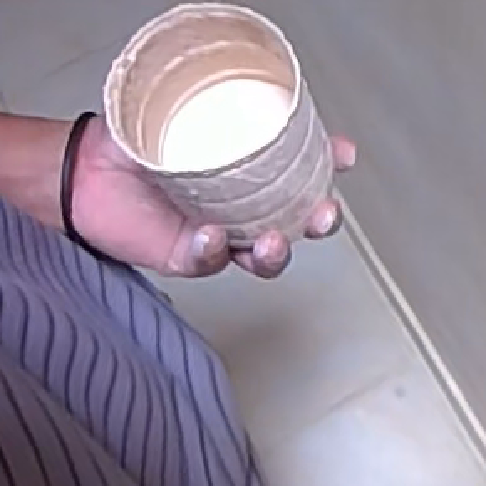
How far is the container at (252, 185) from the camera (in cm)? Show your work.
Edges: (136, 32), (320, 215)
Real size ≈ 12.4 cm
Apparent size = √((320 - 136)² + (215 - 32)²) = 260 px
Focal length ≈ 940 px
Distance from the camera = focal length × real size / apparent size = 940 × 12.4 / 260 = 44.8 cm
